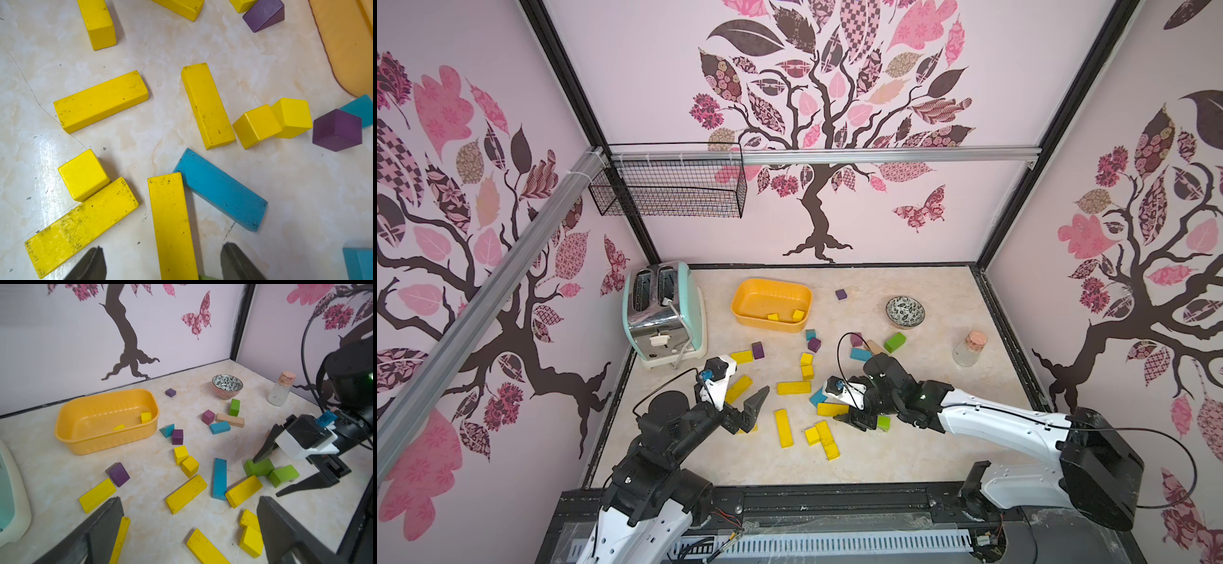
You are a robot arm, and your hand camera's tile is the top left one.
Side to side, the width of the blue bar seen at (221, 189) is about 0.031m.
The real-world length of the blue bar seen at (221, 189) comes to approximately 0.091m.
The long yellow bar seen at (170, 219) is at a depth of 0.164m.
The estimated distance from the orange tub seen at (363, 67) to the blue bar seen at (221, 189) is 0.209m.
